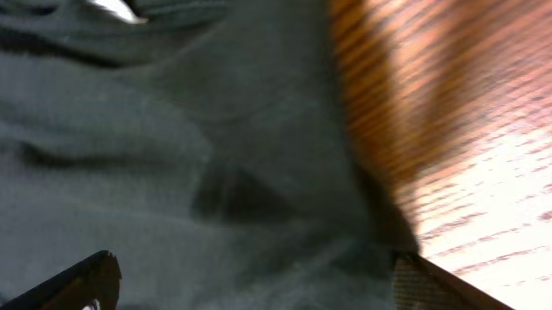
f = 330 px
Q1. Could you tell me how far apart the spot at 16,5 and the spot at 450,94 really are? (Unit: inches) Roughly is fine. Digits only.
A1. 7

Q2. camera to the spot at 478,25 distance pls
(Unit: inches) Roughly is fine. Digits only.
A2. 4

Q3. Range to the spot at 25,189? (Unit: inches) Roughly is fine. Digits only.
A3. 7

Q4. So how far away from us is the spot at 187,12 in this picture? (Unit: inches) Roughly is fine. Digits only.
A4. 4

Q5. What distance separates the spot at 49,85 from the camera? (Unit: inches) Roughly is fine. Digits only.
A5. 6

Q6. Less than 5.9 inches between the lens and the spot at 450,94? Answer yes or no.
A6. yes

Q7. Where along the depth axis is the spot at 16,5, counting from the camera? (Unit: inches) Roughly is fine. Digits only.
A7. 5

Q8. How far does the spot at 192,39 lie from the point of view of this shot? (Unit: inches) Roughly is fine. Digits only.
A8. 5

